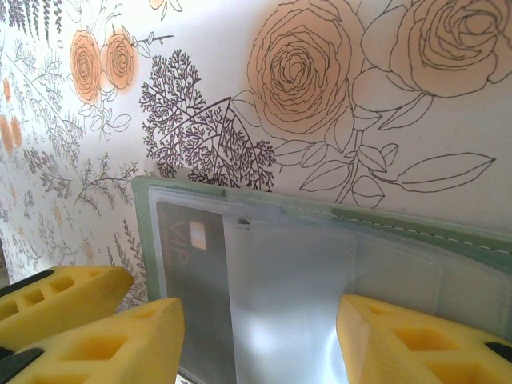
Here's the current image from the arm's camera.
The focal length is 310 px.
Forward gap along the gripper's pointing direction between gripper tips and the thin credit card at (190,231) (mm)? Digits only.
41

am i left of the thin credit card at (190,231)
no

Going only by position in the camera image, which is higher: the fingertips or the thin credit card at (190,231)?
the thin credit card at (190,231)

